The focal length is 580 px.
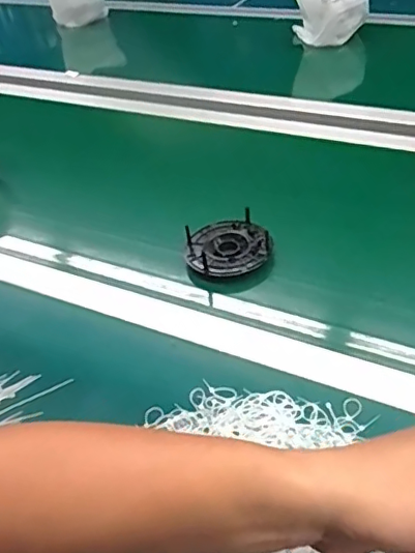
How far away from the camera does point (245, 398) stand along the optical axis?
1.678 feet

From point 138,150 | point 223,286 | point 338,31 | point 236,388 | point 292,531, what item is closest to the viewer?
point 292,531

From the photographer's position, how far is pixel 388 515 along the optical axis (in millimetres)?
285

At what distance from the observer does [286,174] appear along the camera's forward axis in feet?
3.146

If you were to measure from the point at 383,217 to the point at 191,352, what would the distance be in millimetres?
469

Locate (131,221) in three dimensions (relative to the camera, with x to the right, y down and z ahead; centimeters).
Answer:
(-12.9, -9.4, 99.9)

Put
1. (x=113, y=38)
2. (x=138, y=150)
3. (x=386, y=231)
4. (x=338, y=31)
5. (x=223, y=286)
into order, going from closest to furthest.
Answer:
(x=223, y=286), (x=386, y=231), (x=138, y=150), (x=338, y=31), (x=113, y=38)

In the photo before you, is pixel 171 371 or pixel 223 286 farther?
pixel 223 286

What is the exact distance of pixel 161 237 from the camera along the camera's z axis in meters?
0.981

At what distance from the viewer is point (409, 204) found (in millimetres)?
865

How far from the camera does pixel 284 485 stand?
29.8 centimetres

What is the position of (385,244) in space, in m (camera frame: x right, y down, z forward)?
(0.284, -0.050, 0.914)

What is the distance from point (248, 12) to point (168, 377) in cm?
111.2

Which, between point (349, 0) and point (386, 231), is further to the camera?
point (349, 0)

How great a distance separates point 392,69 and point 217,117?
451mm

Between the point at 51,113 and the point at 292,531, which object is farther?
the point at 51,113

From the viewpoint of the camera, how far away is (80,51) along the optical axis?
1.505 metres

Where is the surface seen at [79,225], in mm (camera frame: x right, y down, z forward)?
(-215, -85, 979)

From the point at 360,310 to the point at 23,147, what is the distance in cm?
63.3

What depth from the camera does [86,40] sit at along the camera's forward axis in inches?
58.89

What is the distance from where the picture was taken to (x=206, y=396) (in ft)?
1.725

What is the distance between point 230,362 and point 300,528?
0.253 meters

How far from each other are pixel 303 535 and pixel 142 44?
1432 mm
